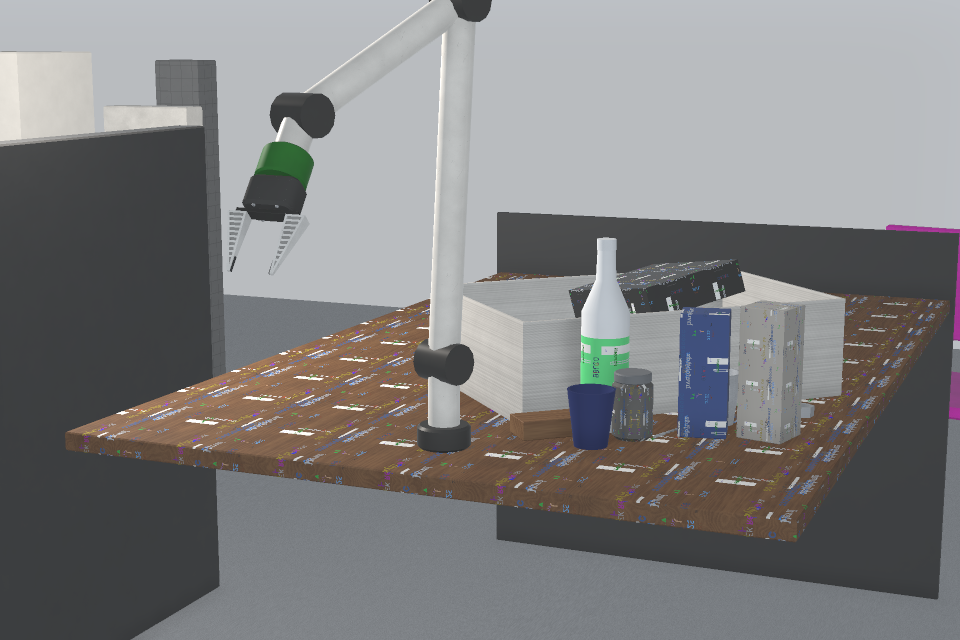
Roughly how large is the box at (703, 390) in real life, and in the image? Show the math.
True size ≈ 20.1 cm
Edge pixels: (702, 437), (706, 308)
Apparent size = sqrt((706 - 702)^2 + (437 - 308)^2) = 129 px
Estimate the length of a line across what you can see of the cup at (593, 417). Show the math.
True size ≈ 6.1 cm
Edge pixels: (570, 417), (611, 417)
Apparent size = 611 - 570 = 41 px
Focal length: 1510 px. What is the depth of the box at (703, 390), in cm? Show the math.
Distance = focal length * true size / apparent size = 1510 * 20.1 / 129 = 235.3 cm
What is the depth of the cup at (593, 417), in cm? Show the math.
Distance = focal length * true size / apparent size = 1510 * 6.1 / 41 = 224.7 cm
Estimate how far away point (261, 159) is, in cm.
203.9
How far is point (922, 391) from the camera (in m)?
3.63
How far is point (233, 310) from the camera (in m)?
7.68
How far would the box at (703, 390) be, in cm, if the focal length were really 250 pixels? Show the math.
Distance = focal length * true size / apparent size = 250 * 20.1 / 129 = 39.0 cm
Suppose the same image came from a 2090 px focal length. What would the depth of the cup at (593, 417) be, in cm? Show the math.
Distance = focal length * true size / apparent size = 2090 * 6.1 / 41 = 311.0 cm
